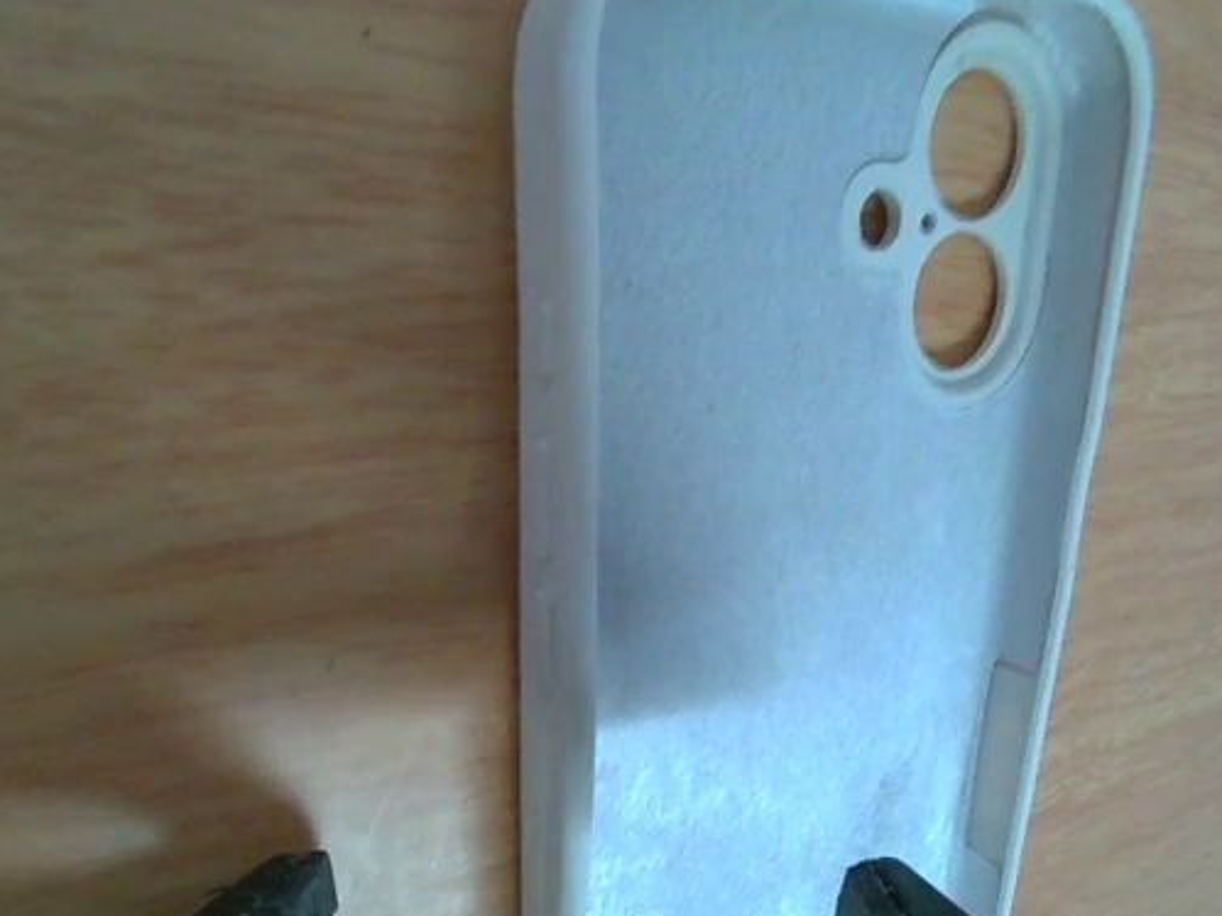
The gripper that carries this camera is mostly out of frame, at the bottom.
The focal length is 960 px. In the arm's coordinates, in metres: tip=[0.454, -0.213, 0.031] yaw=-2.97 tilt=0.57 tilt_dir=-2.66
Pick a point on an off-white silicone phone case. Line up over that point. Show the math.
Off-white silicone phone case: pixel (799, 537)
Spot straight below the gripper: (528, 855)
Gap right in the picture ≈ 0.035 m
Gap up in the picture ≈ 0.032 m
Picture right, in the arm's axes = (cos(yaw), sin(yaw)) = (cos(-2.97), sin(-2.97)) = (-0.985, -0.171)
Picture up, in the arm's axes = (-sin(yaw), cos(yaw)) = (0.171, -0.985)
Move = gap right · picture right + gap up · picture up = 0.035 · (-0.985, -0.171) + 0.032 · (0.171, -0.985) = (-0.029, -0.038) m
Goal = tip + move = (0.454, -0.213) + (-0.029, -0.038) = (0.425, -0.251) m
Length of the move = √((-0.029)² + (-0.038)²) = 0.048 m
Lined up before the move (within 0.02 m)? 0.048 ≥ 0.02, so no
